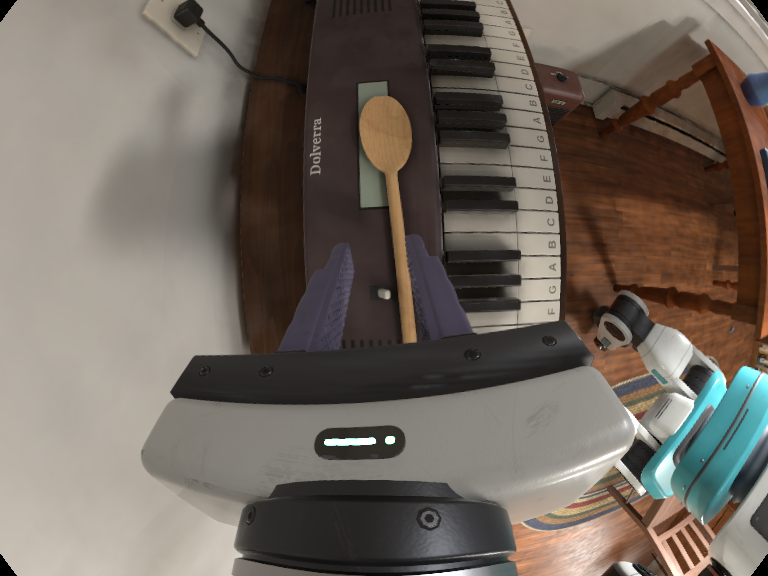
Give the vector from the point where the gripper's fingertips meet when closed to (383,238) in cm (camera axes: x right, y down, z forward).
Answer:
(0.3, -2.0, 4.9)

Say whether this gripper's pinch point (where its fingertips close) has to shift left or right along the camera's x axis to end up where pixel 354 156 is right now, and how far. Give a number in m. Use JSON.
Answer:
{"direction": "left", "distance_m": 0.025}

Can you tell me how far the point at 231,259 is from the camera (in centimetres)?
37.3

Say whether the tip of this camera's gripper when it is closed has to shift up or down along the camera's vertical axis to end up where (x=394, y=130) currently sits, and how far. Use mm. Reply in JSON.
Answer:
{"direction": "up", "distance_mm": 125}

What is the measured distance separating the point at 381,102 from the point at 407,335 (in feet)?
0.742

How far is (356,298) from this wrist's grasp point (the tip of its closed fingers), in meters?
0.071

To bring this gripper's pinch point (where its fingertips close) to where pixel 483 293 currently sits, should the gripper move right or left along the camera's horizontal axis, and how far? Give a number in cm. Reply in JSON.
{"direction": "right", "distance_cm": 10.3}

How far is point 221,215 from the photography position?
34.4cm

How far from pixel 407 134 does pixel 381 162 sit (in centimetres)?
3.8

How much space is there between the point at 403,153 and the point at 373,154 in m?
0.028

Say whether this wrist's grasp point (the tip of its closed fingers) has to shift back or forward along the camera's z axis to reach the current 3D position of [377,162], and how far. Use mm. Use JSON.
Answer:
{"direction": "forward", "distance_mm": 33}

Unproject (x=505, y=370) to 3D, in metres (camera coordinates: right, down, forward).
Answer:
(0.031, 0.021, 0.065)

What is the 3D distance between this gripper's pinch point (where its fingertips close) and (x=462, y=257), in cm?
8.5

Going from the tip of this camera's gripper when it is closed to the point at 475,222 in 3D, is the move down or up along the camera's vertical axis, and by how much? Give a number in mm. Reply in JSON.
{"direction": "up", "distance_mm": 39}

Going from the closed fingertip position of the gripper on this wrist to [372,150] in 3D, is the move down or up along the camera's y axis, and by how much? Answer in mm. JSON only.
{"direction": "up", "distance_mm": 102}

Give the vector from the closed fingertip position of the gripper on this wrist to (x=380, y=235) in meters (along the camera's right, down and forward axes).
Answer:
(0.001, -0.023, 0.049)

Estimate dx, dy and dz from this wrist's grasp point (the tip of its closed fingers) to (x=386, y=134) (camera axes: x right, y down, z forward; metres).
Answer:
(0.006, -0.121, 0.034)

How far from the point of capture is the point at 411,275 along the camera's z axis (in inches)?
6.45

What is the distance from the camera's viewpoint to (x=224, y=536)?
0.788ft

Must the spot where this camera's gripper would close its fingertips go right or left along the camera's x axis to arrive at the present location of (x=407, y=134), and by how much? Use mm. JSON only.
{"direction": "right", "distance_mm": 26}
